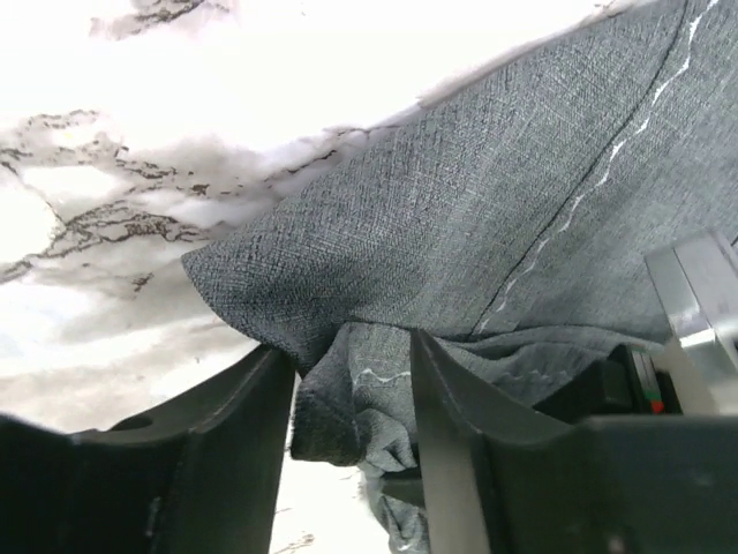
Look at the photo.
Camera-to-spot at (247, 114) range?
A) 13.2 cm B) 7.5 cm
A
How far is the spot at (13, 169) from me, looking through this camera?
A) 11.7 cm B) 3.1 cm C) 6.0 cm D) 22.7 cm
A
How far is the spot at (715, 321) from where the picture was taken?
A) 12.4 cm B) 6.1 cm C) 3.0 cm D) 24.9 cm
A
